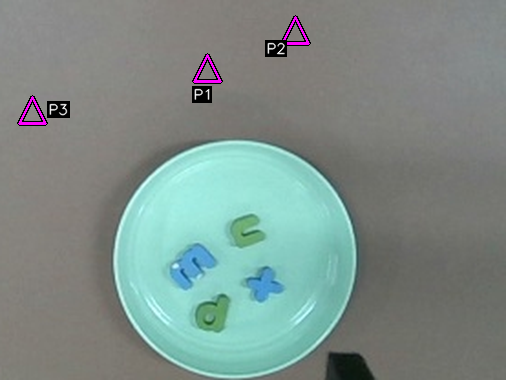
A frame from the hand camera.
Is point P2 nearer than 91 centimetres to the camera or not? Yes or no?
yes
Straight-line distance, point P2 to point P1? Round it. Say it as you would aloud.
eight centimetres
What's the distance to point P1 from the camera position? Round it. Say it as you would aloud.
fifty-nine centimetres
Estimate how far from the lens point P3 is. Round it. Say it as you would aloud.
fifty-eight centimetres
